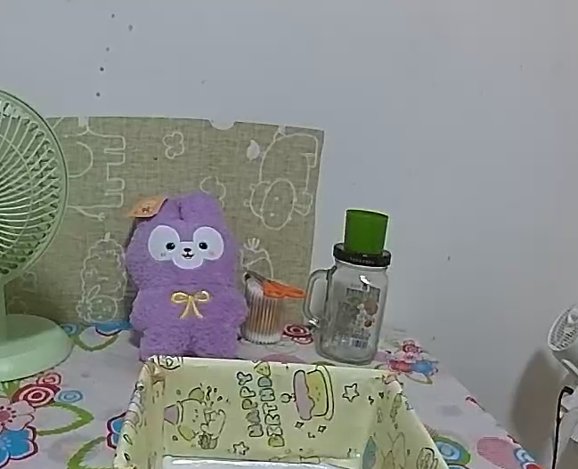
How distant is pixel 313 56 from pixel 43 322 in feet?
1.664

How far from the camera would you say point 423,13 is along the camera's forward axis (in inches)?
30.12

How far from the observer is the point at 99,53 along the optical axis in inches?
26.18

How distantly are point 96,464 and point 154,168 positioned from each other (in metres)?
0.417

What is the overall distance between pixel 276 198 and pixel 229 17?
10.28 inches

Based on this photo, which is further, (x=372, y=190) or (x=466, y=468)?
(x=372, y=190)

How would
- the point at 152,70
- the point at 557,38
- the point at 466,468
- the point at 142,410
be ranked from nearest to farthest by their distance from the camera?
the point at 142,410, the point at 466,468, the point at 152,70, the point at 557,38

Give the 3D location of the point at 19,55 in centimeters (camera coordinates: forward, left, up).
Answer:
(63.5, 33.2, 25.6)

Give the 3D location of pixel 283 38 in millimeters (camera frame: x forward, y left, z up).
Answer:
(723, -1, 272)

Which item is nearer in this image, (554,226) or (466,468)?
(466,468)

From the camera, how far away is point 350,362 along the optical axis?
670 millimetres

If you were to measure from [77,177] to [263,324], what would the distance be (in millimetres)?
314

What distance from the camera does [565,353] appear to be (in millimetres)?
774

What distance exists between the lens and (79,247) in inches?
27.71

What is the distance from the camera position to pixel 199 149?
0.723 metres

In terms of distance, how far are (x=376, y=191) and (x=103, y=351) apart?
1.448 feet

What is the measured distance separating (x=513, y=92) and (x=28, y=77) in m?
0.710

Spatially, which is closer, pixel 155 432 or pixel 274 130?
pixel 155 432

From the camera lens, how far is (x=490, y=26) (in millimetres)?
794

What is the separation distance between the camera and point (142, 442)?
31.8cm

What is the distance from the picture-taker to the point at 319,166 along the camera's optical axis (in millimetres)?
770

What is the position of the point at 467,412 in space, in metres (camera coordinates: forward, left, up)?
(0.581, -0.209, -0.190)

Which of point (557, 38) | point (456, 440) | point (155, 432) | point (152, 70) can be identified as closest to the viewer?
point (155, 432)
